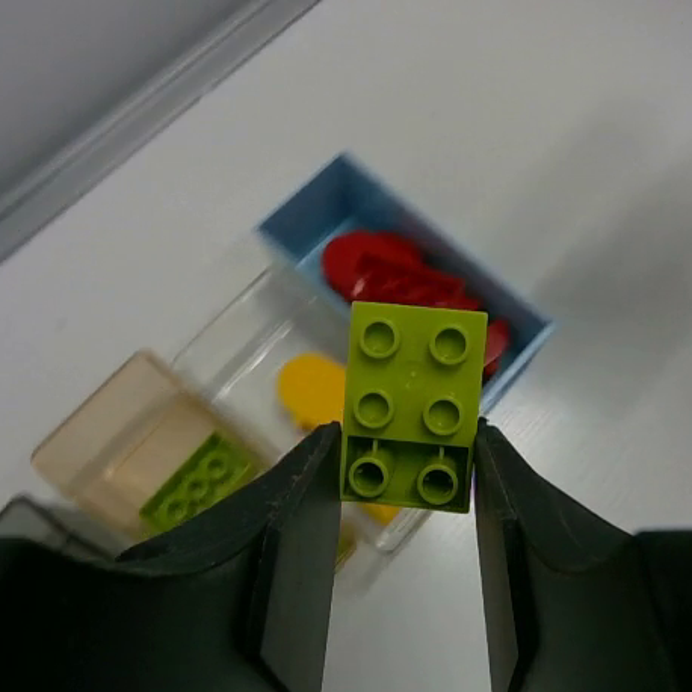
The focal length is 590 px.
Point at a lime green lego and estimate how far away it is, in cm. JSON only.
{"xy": [414, 381], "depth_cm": 13.1}
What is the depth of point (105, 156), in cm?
44.4
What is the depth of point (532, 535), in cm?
7.8
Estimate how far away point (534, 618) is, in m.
0.061
